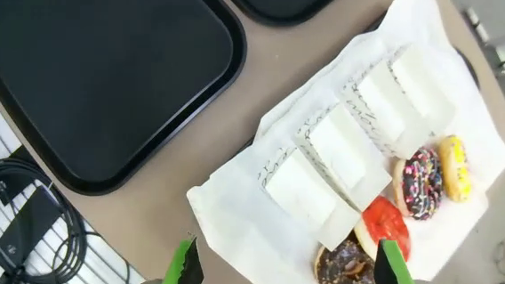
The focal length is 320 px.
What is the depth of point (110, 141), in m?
0.26
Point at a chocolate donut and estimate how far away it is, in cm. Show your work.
Position in the image: (343, 269)
Endpoints: (318, 282), (369, 256)
Apparent span = sqrt((369 - 318)^2 + (282 - 256)^2) = 57 px
Physical span: about 5.9 cm
Depth = focal length * physical span / apparent span = 320 * 5.9 / 57 = 33.1 cm
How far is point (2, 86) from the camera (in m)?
0.22
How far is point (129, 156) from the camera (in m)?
0.27
